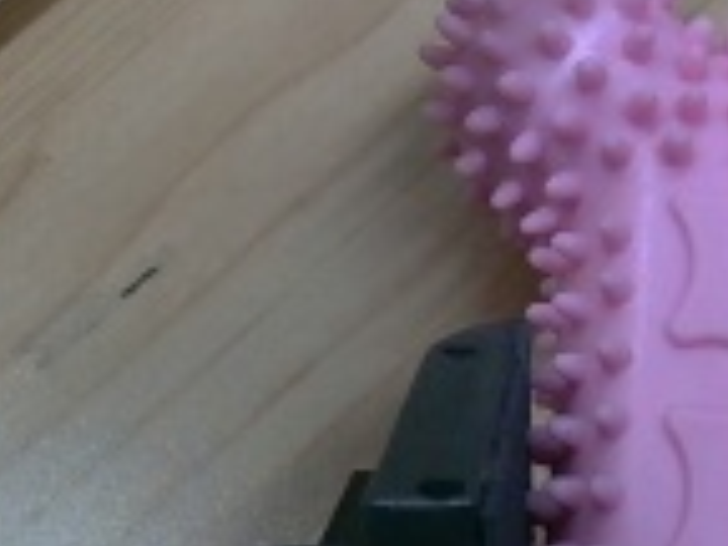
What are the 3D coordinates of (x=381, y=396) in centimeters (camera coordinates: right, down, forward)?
(0.2, 1.4, 12.6)

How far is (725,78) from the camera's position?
89 millimetres

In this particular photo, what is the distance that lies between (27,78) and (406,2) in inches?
1.86

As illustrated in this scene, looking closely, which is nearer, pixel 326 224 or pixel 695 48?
pixel 695 48

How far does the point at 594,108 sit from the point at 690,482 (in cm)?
3.2

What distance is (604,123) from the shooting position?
9.0 centimetres

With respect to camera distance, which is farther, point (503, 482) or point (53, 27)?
point (53, 27)

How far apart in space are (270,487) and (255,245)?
0.029 m

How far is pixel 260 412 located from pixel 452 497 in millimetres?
58

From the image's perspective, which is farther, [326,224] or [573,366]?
[326,224]

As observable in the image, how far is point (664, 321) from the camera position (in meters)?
0.083

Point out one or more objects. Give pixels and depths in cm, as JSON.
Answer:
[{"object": "pink spiky rubber bone", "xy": [710, 371], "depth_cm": 8.1}]

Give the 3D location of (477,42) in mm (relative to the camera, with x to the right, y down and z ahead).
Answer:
(10, -20, 97)

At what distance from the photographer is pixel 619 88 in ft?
0.297

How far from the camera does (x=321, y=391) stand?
0.418 ft

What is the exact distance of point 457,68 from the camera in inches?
3.88

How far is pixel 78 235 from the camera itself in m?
0.139

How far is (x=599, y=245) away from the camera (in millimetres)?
88
